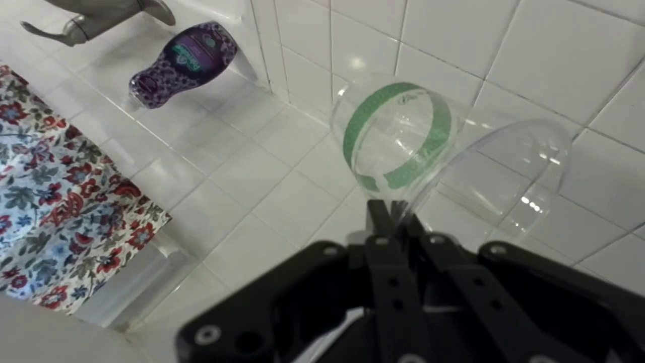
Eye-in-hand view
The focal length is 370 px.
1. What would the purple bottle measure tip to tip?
Approximately 0.223 m
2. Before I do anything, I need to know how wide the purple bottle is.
Approximately 0.095 m
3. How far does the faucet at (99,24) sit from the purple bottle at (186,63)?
Approximately 0.341 m
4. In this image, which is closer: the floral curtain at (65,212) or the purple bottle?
The floral curtain
